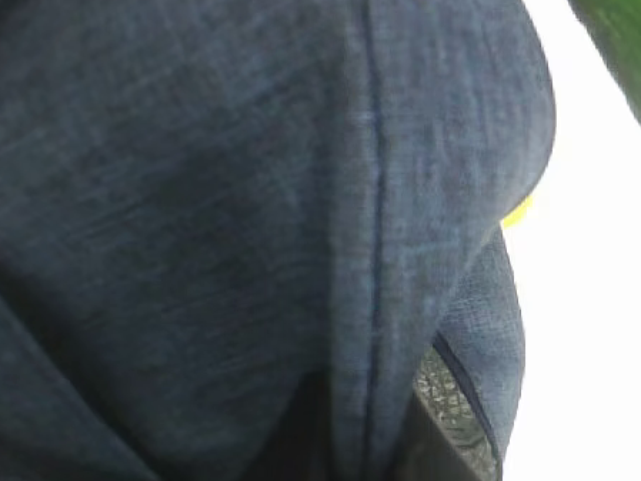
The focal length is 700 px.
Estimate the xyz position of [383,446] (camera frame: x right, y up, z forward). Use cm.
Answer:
(0.8, -2.7, 9.2)

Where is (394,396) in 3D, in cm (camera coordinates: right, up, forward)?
(1.0, -2.1, 9.5)

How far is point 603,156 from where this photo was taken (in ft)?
1.30

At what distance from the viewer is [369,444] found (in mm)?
93

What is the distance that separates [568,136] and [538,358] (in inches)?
4.91

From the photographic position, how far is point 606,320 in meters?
0.40

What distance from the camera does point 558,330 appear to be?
1.278 ft

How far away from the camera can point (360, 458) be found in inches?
3.71

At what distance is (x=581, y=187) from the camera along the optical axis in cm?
39.2

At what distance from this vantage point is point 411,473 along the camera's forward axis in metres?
0.09

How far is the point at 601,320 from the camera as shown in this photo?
400 mm

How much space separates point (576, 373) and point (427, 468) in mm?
339

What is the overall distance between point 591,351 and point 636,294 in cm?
4.5

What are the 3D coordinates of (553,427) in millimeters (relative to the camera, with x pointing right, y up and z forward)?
(130, -105, 390)

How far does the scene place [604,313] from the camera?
15.76 inches
